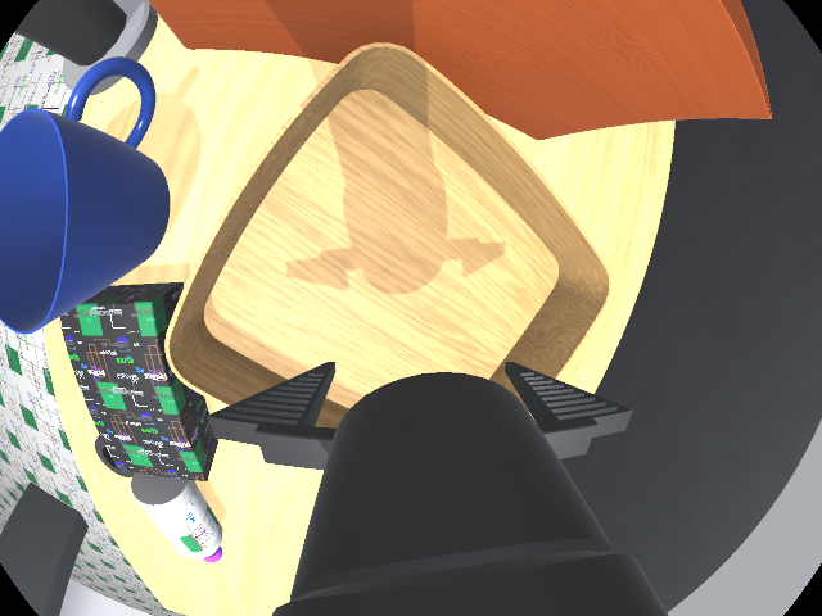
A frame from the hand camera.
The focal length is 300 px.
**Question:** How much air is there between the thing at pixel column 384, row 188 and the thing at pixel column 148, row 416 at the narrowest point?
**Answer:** approximately 0.012 metres

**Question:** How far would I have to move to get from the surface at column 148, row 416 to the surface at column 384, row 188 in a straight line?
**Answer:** approximately 0.223 metres

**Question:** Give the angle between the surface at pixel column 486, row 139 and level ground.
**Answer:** approximately 90 degrees

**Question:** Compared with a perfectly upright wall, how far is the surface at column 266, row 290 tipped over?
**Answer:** approximately 90 degrees

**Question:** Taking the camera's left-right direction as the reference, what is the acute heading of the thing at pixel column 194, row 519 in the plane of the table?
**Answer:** approximately 87 degrees

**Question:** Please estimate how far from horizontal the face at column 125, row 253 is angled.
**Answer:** approximately 86 degrees

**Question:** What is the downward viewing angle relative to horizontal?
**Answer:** approximately 65 degrees

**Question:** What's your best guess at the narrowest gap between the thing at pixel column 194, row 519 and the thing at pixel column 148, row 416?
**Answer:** approximately 0.023 metres

